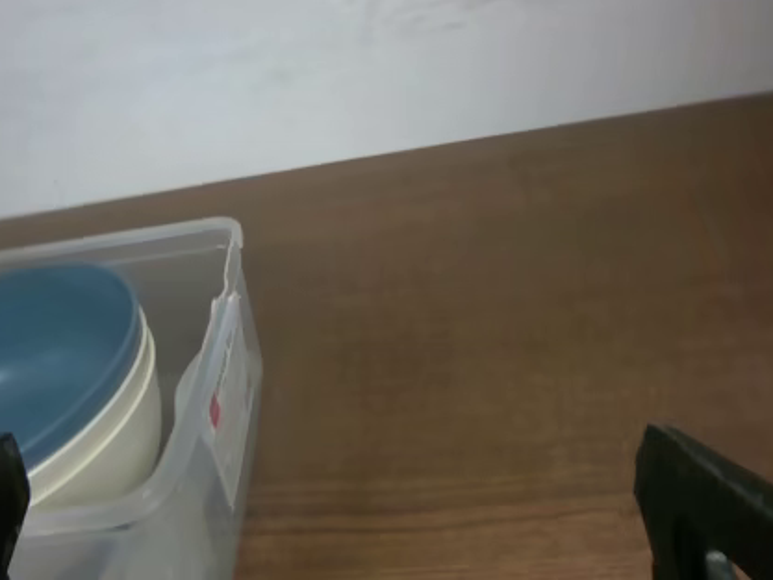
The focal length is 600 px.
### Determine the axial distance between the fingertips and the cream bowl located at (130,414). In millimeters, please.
135 mm.

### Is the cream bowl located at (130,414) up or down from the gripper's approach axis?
Down.

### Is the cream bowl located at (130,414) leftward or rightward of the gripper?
Left.

